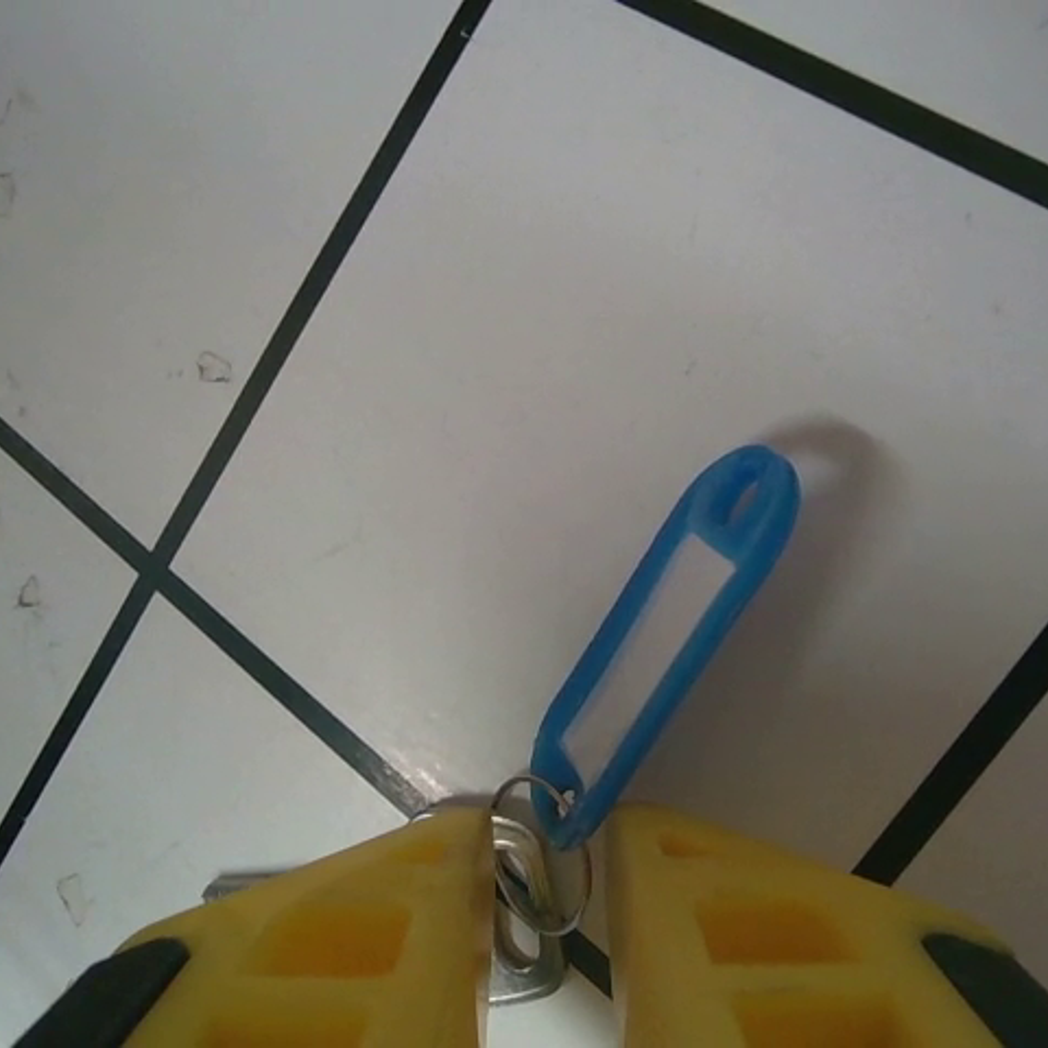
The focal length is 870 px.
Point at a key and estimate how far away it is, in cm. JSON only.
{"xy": [673, 634], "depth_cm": 10.1}
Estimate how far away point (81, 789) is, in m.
0.131
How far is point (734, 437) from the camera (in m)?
0.099
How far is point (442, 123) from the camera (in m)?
0.113
